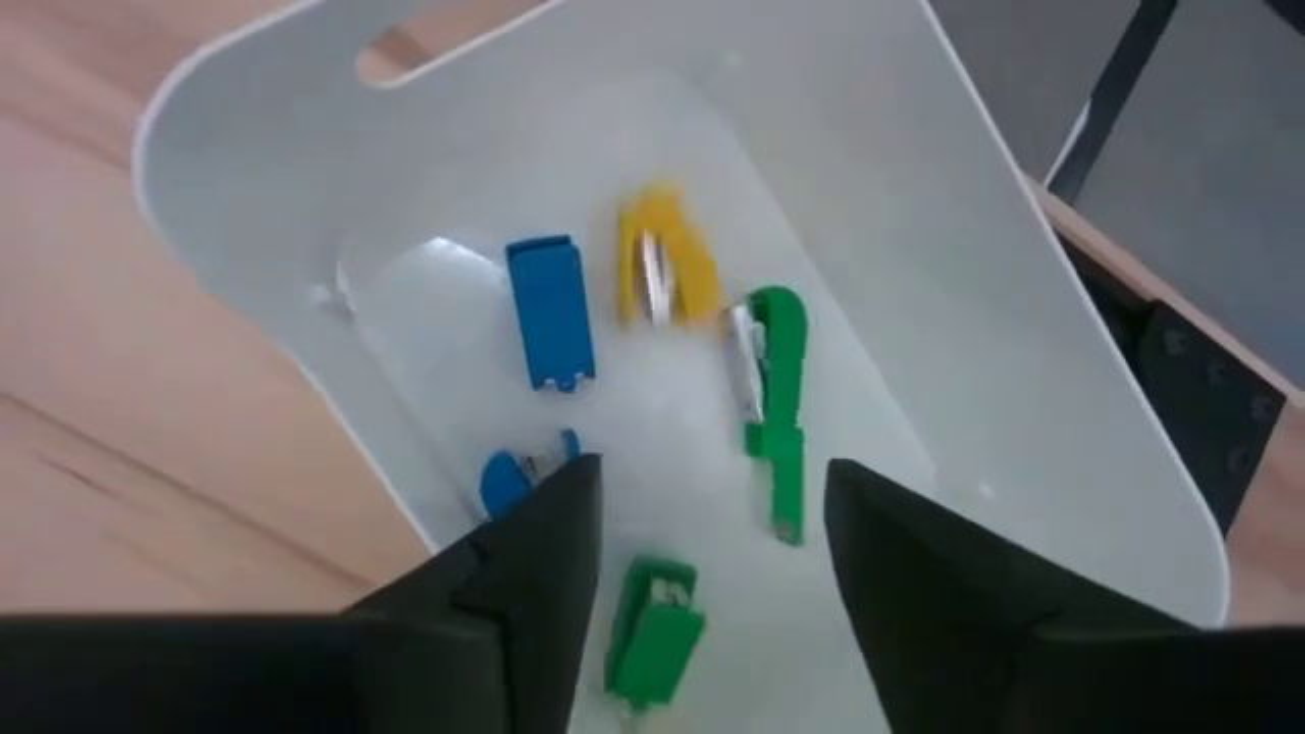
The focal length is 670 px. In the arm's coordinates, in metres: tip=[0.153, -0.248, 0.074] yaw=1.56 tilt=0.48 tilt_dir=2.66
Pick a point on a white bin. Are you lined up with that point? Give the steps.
White bin: pixel (979, 306)
Spot straight below the gripper: (618, 450)
Offset right in the picture ≈ 0.075 m
Offset up in the picture ≈ 0.036 m
Picture right, in the arm's axes = (cos(yaw), sin(yaw)) = (cos(1.56), sin(1.56)) = (0.011, 1.000)
Picture up, in the arm's axes = (-sin(yaw), cos(yaw)) = (-1.000, 0.011)
Move = offset right × picture right + offset up × picture up = 0.075 × (0.011, 1.000) + 0.036 × (-1.000, 0.011) = (-0.035, 0.075) m
Target = tip + move = (0.153, -0.248) + (-0.035, 0.075) = (0.118, -0.173) m
Length of the move = √((-0.035)² + 0.075²) = 0.083 m
Lined up (within 0.02 m)? 0.083 ≥ 0.02, so no
